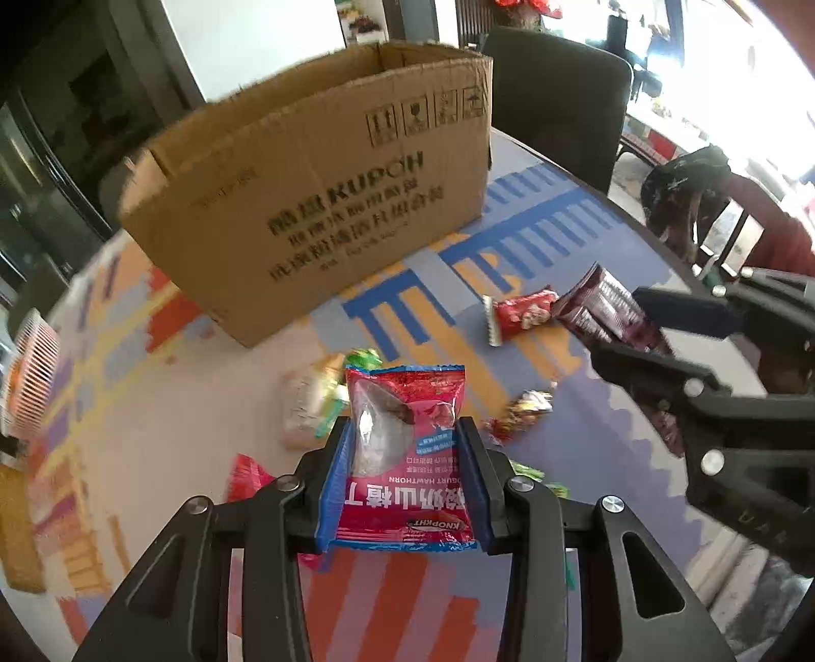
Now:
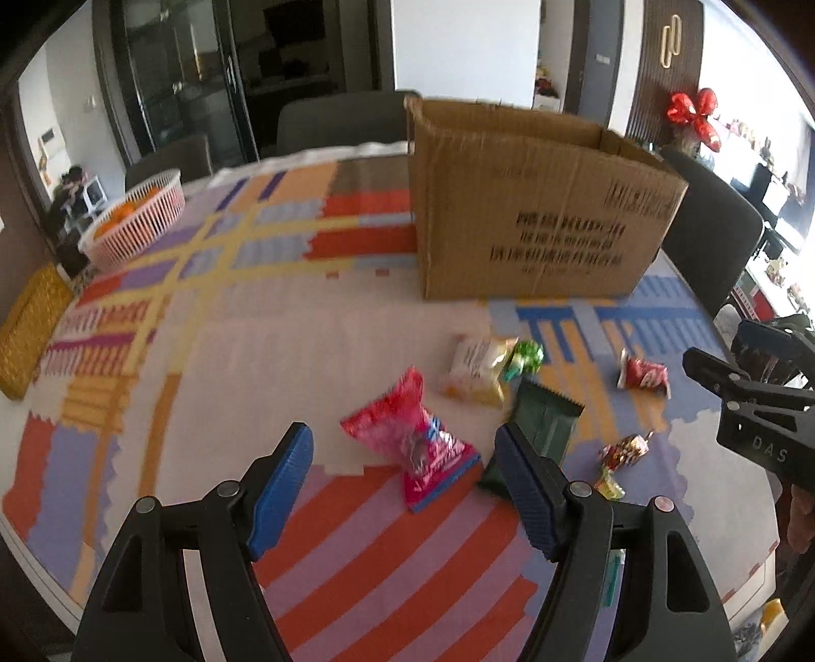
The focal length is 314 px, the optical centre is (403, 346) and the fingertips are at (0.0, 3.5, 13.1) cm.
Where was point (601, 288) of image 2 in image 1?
[439, 228]
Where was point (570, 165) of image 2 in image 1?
[289, 133]
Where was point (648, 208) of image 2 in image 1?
[442, 115]
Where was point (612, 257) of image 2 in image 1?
[427, 193]
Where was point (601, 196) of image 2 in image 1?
[361, 139]
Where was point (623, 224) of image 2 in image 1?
[417, 151]
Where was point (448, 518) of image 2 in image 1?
[355, 567]
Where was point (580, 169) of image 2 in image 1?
[307, 130]
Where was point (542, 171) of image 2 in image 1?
[258, 164]
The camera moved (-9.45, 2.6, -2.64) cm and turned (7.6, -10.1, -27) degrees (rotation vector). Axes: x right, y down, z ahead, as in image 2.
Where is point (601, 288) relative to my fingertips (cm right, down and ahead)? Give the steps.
Match in image 1: (439, 228)
Lens distortion: too large to triangulate
Depth ≈ 25.9 cm
Right of the camera ≈ 19.3 cm
Down from the camera ≈ -5.7 cm
Offset = (right, down, depth) - fingertips = (19.3, -5.7, 25.9) - (0.0, 3.5, 13.1) = (19.3, -9.2, 12.8) cm
Between the fingers? no
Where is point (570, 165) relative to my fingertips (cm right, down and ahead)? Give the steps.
Match in image 1: (289, 133)
Lens distortion: too large to triangulate
Depth ≈ 16.0 cm
Right of the camera ≈ 11.0 cm
Down from the camera ≈ -12.0 cm
Offset = (right, down, depth) - fingertips = (11.0, -12.0, 16.0) - (0.0, 3.5, 13.1) = (11.0, -15.5, 2.9) cm
Between the fingers? no
